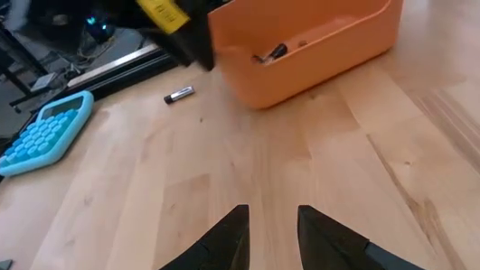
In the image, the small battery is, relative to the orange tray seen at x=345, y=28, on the left.
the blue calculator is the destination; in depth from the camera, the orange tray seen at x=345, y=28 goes farther
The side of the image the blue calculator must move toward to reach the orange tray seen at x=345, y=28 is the right.
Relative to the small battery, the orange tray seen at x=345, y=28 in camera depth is closer.
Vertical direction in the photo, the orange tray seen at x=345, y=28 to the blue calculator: down.
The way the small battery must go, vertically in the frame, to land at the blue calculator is down.
